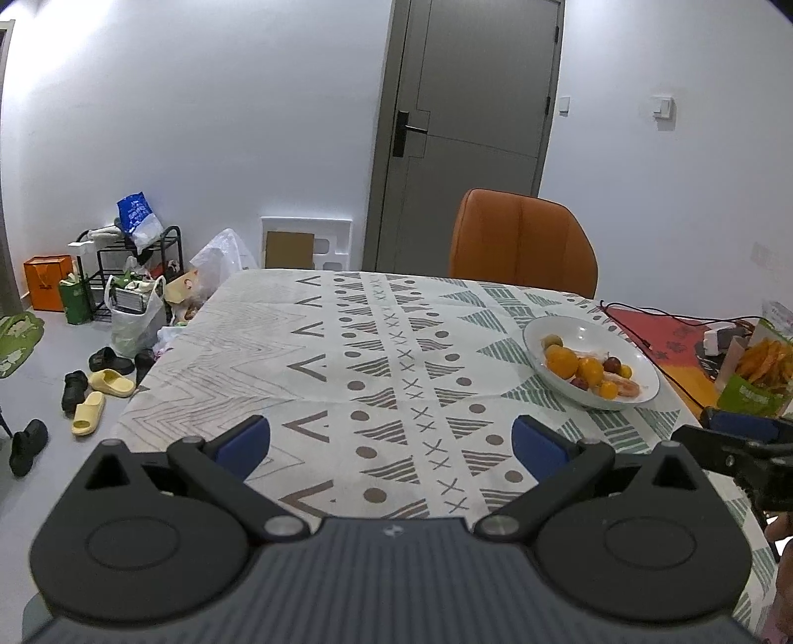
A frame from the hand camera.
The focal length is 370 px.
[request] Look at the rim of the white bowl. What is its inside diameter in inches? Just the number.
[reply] 7
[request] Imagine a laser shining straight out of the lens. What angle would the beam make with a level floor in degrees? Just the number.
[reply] 28
